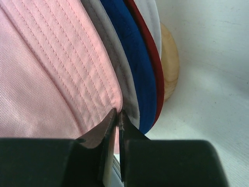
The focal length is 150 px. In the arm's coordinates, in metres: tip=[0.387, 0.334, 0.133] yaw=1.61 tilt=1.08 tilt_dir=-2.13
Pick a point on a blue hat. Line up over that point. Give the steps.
Blue hat: at (134, 62)
Going straight down, the gripper lands at: (190, 92)
Error right in the picture ≈ 0.007 m (measured parallel to the ground, though from here the point appears left of the landing spot)
Error up in the picture ≈ 0.049 m
Picture right, in the arm's axes = (cos(yaw), sin(yaw)) = (cos(1.61), sin(1.61)) = (-0.039, 0.999)
Picture up, in the arm's axes = (-sin(yaw), cos(yaw)) = (-0.999, -0.039)
Move = error right × picture right + error up × picture up = 0.007 × (-0.039, 0.999) + 0.049 × (-0.999, -0.039) = (-0.049, 0.005) m
New position = tip + move = (0.387, 0.334) + (-0.049, 0.005) = (0.338, 0.339) m
Length of the move = √((-0.049)² + 0.005²) = 0.049 m
Lined up before moving (within 0.02 m)? 0.049 ≥ 0.02, so no
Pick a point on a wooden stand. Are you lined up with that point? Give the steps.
Wooden stand: at (169, 58)
Going straight down, the gripper lands at: (190, 92)
Error right in the picture ≈ -0.026 m
Error up in the picture ≈ 0.043 m
Picture right, in the arm's axes = (cos(yaw), sin(yaw)) = (cos(1.61), sin(1.61)) = (-0.039, 0.999)
Picture up, in the arm's axes = (-sin(yaw), cos(yaw)) = (-0.999, -0.039)
Move = error right × picture right + error up × picture up = -0.026 × (-0.039, 0.999) + 0.043 × (-0.999, -0.039) = (-0.042, -0.028) m
New position = tip + move = (0.387, 0.334) + (-0.042, -0.028) = (0.345, 0.306) m
Length of the move = √((-0.042)² + (-0.028)²) = 0.050 m
Lined up (within 0.02 m)? 0.050 ≥ 0.02, so no
